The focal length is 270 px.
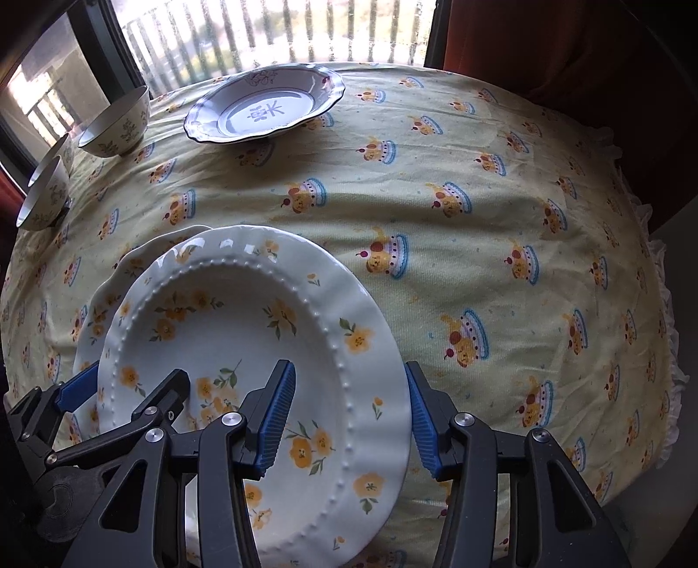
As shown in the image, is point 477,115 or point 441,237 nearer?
point 441,237

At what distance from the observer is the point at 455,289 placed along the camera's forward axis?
17.9 centimetres

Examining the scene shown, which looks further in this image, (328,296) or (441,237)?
(441,237)

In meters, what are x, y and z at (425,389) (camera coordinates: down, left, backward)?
(0.033, -0.030, -0.094)

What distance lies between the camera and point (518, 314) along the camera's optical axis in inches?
6.84

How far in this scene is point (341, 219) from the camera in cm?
19.4

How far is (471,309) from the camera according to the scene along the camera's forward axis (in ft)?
0.575

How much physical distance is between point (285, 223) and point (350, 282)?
0.342 feet

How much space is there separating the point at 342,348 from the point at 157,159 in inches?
12.44

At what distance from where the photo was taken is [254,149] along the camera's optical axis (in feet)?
0.736

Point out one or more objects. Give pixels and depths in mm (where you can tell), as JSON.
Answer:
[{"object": "leaf-patterned bowl", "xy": [118, 127]}, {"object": "blue-rimmed deep plate", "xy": [266, 105], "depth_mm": 244}, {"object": "beaded ring", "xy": [244, 332]}]

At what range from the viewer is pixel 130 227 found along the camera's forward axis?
0.655ft

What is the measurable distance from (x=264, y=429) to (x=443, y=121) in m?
0.325

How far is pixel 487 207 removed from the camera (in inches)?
7.71

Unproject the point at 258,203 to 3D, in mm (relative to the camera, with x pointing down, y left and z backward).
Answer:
(-77, 71, -198)

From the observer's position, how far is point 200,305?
0.145 meters

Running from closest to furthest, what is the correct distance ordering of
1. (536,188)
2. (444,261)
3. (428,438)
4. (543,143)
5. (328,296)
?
(428,438), (328,296), (444,261), (536,188), (543,143)

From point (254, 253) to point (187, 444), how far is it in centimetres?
9.3
